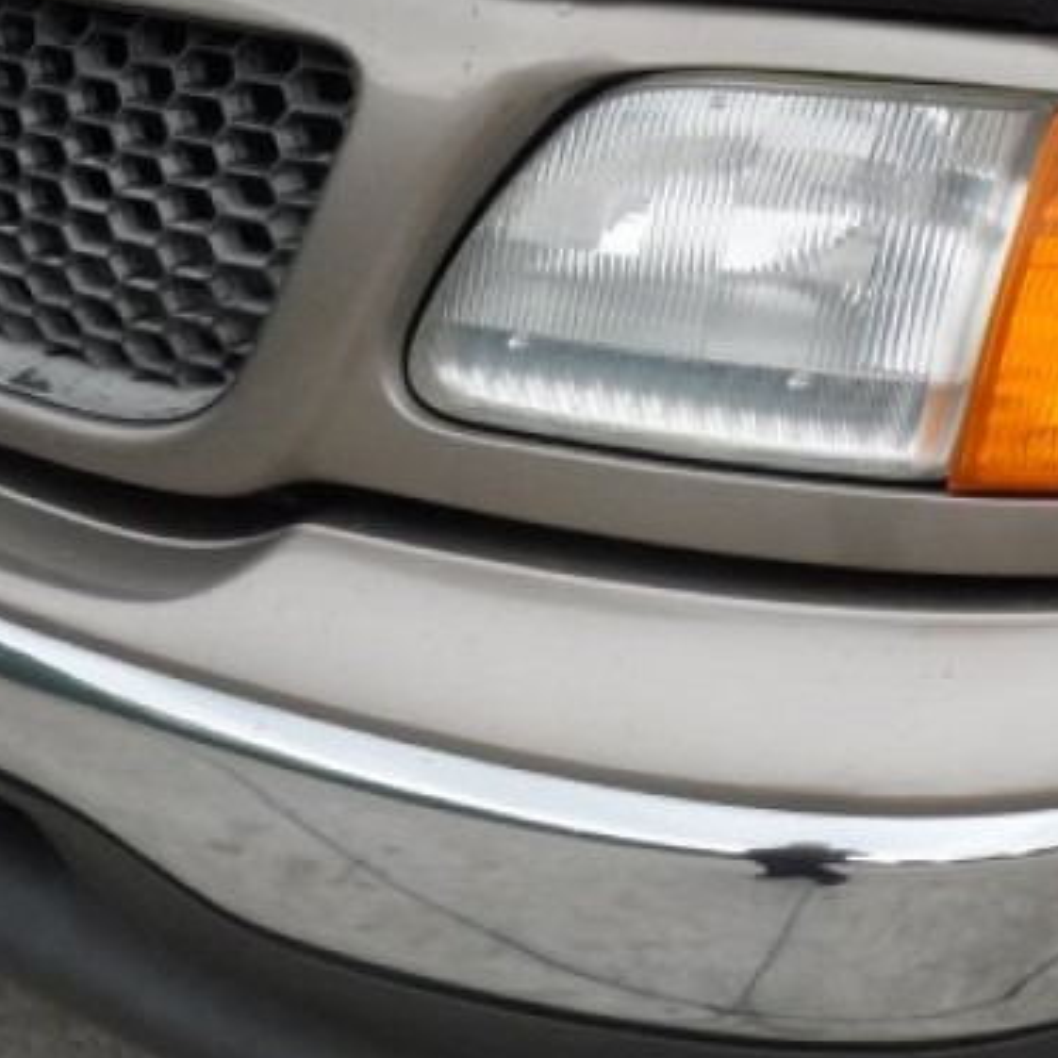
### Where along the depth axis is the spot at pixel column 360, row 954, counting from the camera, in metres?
1.500 m

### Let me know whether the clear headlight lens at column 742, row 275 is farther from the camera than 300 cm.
nope

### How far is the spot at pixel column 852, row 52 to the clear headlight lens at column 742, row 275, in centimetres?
12.0 cm

